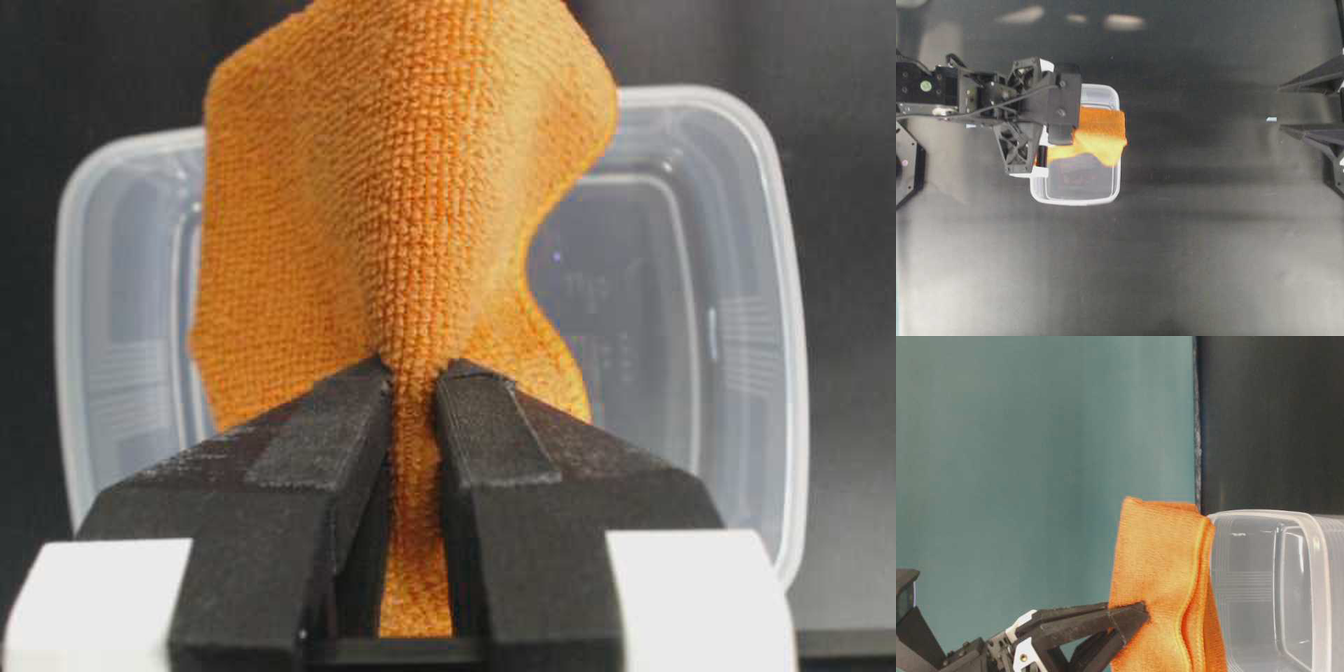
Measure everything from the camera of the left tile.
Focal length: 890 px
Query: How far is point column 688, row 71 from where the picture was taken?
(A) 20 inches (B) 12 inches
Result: B
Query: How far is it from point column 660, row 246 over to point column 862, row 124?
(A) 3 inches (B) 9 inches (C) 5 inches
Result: A
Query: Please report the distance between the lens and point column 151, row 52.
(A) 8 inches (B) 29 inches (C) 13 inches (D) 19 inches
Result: C
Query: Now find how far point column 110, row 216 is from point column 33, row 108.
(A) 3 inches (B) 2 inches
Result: A
